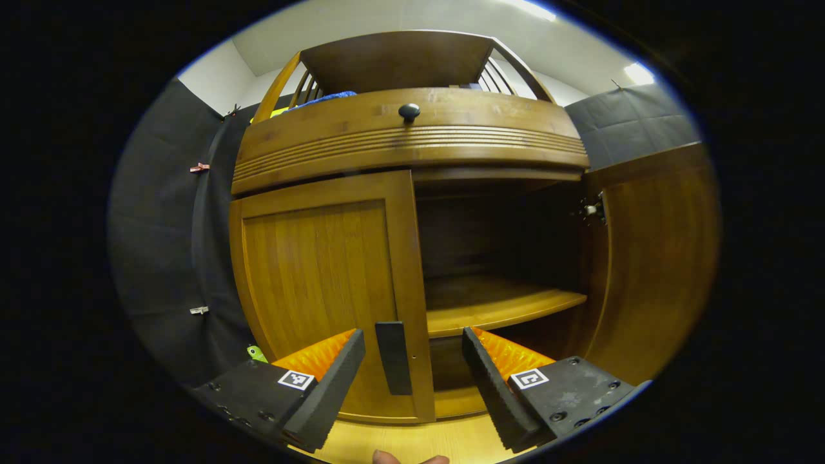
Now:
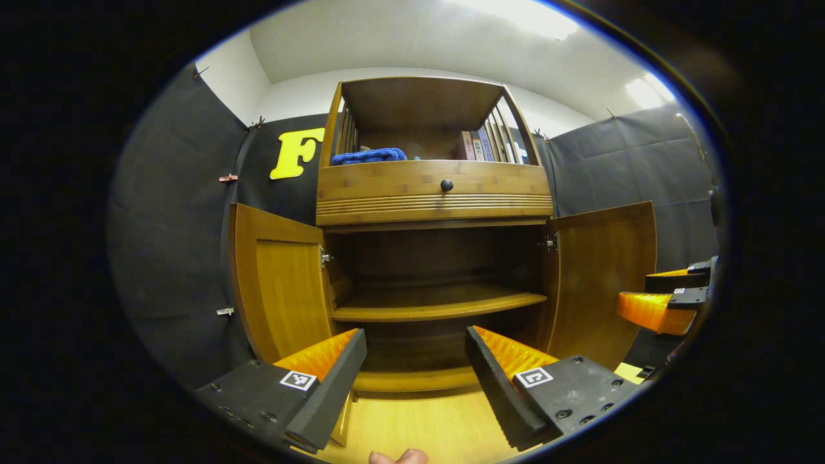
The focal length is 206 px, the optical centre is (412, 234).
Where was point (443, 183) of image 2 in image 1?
[404, 109]
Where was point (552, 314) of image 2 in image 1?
[593, 321]
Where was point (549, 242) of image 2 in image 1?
[590, 208]
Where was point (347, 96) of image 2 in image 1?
[309, 63]
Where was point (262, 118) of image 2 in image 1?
[237, 106]
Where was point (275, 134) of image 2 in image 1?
[248, 118]
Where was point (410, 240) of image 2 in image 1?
hidden
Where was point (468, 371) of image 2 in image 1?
[468, 396]
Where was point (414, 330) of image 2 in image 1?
hidden
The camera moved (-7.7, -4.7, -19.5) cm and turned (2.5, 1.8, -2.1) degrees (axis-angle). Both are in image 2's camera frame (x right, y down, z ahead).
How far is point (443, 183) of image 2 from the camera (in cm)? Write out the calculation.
Match in image 1: (404, 109)
Lens distortion: too large to triangulate
Depth: about 42.1 cm
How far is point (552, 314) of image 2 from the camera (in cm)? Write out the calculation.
Match in image 1: (593, 321)
Lens distortion: too large to triangulate
Depth: about 39.1 cm
